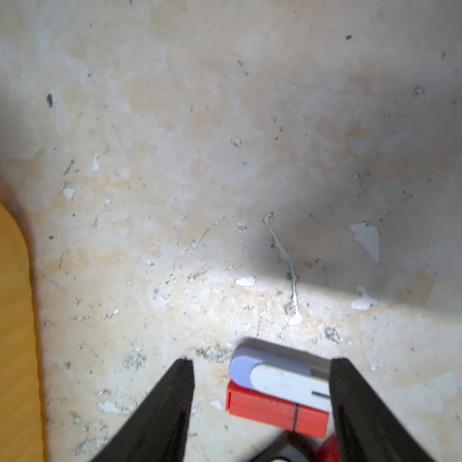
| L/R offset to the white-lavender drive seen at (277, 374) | 1.4 centimetres right. |
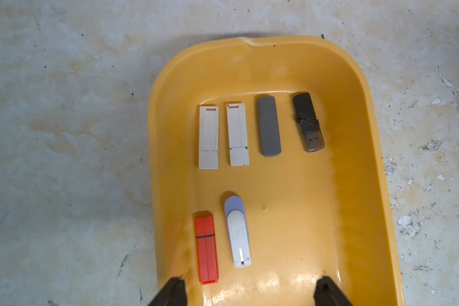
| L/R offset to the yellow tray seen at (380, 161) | 9.2 centimetres right. |
